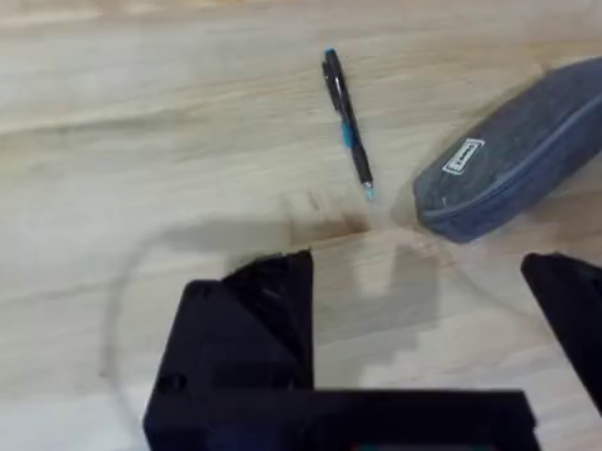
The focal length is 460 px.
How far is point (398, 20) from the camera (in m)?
0.447
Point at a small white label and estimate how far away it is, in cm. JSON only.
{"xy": [457, 164], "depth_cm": 39.7}
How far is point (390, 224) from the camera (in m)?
0.429
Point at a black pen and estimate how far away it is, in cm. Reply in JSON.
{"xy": [333, 70], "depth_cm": 42.4}
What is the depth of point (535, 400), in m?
0.431
